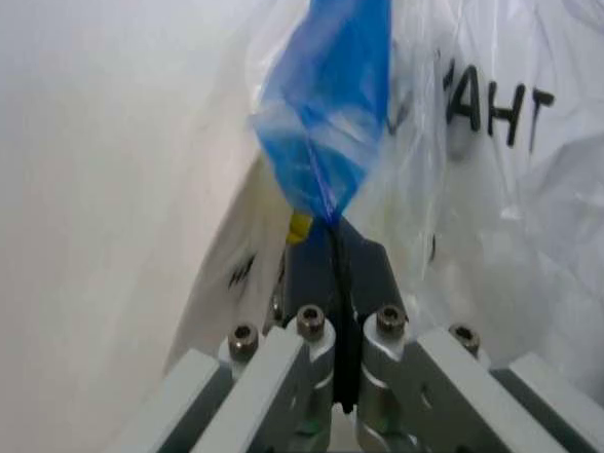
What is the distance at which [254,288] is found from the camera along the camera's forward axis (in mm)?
316

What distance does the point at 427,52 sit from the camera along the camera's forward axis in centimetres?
26.9

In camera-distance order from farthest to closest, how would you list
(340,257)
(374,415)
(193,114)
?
1. (193,114)
2. (340,257)
3. (374,415)

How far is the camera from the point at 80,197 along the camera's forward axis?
269 millimetres

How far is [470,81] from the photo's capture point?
26.9 cm

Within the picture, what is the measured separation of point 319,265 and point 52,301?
0.948 ft

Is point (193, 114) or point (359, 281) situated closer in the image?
point (359, 281)

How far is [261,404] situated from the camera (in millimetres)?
64

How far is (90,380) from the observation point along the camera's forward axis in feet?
1.054

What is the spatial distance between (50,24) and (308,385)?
268mm

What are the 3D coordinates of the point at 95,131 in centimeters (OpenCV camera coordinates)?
(-16.0, -5.5, 25.7)

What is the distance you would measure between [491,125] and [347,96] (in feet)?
0.663

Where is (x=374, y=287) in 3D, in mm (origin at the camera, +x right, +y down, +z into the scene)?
(22, 14, 102)

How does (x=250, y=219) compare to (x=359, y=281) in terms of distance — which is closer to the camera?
(x=359, y=281)

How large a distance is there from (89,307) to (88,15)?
0.183 meters

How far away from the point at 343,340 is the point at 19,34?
275mm

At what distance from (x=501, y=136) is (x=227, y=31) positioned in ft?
0.758

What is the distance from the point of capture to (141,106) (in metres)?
0.259

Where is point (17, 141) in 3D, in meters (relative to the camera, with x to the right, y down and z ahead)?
(-0.212, -0.048, 0.247)

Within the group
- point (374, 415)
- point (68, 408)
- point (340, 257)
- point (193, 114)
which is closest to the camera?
point (374, 415)

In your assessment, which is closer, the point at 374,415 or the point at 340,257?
the point at 374,415

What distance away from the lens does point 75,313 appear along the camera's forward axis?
0.297 metres

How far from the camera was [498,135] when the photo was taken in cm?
27.6
